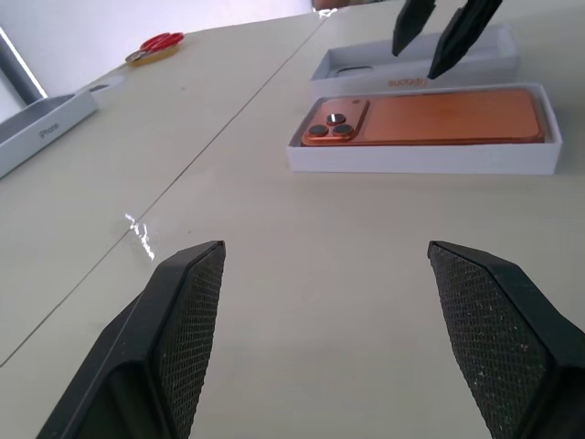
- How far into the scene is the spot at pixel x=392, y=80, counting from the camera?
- 0.345 meters
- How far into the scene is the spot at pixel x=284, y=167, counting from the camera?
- 0.291 meters
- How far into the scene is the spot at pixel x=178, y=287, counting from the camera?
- 0.070 meters
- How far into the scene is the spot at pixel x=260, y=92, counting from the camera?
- 0.432 meters
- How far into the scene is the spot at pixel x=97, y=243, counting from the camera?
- 0.273 meters
